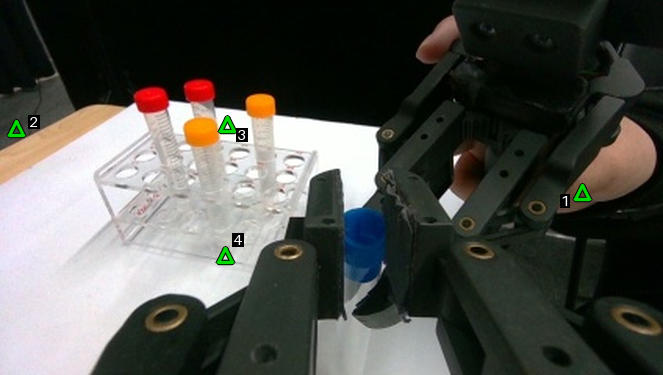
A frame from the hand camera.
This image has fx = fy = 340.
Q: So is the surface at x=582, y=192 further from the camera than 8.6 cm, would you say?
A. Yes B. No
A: A
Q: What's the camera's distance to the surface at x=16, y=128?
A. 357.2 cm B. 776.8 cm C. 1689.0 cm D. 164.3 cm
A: D
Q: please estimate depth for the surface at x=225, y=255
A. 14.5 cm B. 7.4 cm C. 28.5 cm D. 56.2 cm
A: C
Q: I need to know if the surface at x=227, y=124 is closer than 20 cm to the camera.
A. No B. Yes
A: A
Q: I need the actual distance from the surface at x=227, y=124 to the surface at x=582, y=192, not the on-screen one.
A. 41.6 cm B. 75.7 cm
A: A
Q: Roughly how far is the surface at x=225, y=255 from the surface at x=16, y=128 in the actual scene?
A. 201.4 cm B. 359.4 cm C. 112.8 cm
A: A
